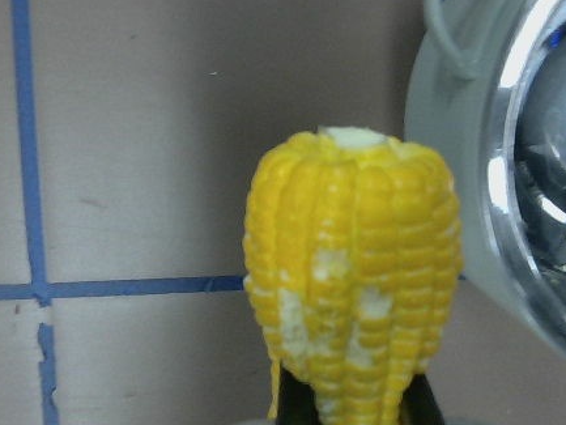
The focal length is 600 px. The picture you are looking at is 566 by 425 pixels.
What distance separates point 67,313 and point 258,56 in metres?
0.196

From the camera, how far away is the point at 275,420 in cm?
13.1

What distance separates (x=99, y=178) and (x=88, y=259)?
2.01 inches

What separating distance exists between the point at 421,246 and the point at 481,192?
0.365ft

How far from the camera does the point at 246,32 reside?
35.2 centimetres

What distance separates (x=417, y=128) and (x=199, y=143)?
0.133 m

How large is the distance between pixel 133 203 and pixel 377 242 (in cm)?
26.6

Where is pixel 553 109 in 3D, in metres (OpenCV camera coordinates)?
(0.153, -0.058, 0.335)

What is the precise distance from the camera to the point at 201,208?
1.227ft

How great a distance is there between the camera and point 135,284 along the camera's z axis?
0.379 meters

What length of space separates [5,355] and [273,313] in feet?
0.998

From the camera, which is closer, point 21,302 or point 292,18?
point 292,18

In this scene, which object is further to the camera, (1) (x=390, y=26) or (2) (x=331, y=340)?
(1) (x=390, y=26)

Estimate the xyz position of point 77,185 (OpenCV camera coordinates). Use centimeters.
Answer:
(-12.3, -1.7, 36.7)

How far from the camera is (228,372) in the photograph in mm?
398

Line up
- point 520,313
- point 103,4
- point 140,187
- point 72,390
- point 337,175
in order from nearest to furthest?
point 337,175, point 520,313, point 103,4, point 140,187, point 72,390

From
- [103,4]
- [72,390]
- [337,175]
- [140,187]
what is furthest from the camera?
[72,390]

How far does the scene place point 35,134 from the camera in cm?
35.6

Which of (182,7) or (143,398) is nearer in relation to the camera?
(182,7)

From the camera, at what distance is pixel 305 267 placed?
0.437ft

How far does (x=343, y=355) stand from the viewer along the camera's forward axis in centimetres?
13.7

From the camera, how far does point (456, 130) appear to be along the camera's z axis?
253 mm

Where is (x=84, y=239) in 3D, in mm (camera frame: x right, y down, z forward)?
(-121, 16, 374)
